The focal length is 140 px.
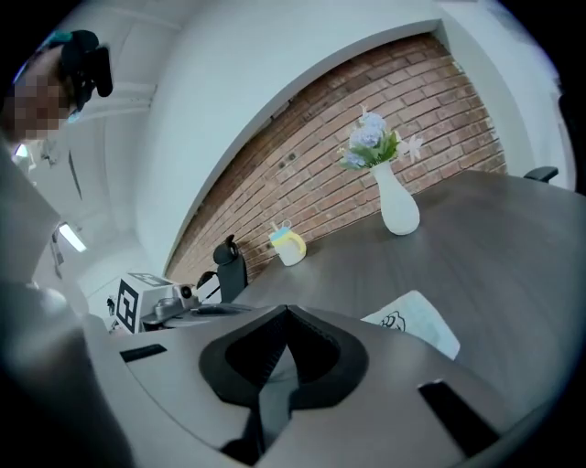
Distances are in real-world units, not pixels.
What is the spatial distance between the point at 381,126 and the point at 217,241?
50.82 inches

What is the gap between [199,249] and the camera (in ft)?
4.468

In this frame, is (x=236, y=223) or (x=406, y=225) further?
(x=236, y=223)

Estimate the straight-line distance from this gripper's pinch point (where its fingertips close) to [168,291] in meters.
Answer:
0.158

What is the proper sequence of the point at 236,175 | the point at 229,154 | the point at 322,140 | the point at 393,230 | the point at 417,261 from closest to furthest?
the point at 417,261 < the point at 393,230 < the point at 322,140 < the point at 229,154 < the point at 236,175

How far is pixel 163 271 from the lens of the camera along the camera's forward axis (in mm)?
2057

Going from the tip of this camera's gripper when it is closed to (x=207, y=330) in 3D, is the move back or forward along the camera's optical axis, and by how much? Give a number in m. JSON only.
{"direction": "back", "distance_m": 0.046}

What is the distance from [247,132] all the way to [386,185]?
2.151ft

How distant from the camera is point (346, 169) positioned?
56.8 centimetres

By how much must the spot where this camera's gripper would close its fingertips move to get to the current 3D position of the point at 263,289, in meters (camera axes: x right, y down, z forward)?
(-0.103, 0.167, 0.448)

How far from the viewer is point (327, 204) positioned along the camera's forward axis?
0.667m

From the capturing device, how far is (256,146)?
68.2cm

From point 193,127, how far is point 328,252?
1.050 m

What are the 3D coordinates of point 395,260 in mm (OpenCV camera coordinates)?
(240, 55, 267)

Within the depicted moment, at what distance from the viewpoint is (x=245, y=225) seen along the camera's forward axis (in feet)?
3.077

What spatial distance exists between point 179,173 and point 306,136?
0.940 meters

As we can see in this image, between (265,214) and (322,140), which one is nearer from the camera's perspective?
(322,140)

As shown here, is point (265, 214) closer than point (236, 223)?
Yes

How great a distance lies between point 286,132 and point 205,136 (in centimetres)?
46.6

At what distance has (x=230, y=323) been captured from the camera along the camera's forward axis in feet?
0.245

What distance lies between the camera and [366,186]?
55.9 centimetres

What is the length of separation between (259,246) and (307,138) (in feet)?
2.384

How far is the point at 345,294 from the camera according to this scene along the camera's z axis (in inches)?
10.96

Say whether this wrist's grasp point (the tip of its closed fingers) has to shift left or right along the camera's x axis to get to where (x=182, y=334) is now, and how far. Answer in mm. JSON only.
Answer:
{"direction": "left", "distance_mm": 48}

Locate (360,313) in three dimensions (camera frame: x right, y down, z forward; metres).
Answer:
(0.127, 0.137, 0.214)

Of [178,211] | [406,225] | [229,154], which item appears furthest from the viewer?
[178,211]

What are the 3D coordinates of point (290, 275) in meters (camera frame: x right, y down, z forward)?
(0.005, 0.153, 0.532)
